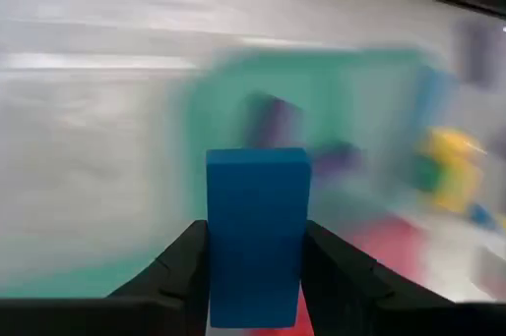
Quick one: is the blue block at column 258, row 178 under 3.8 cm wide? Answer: Yep.
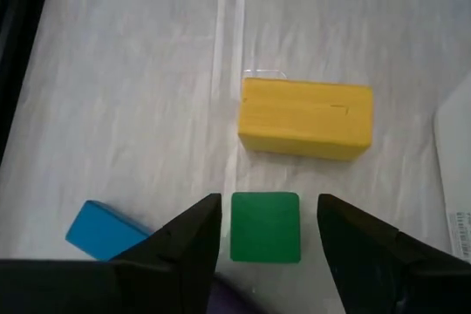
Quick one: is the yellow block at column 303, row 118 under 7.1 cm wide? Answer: Yep.
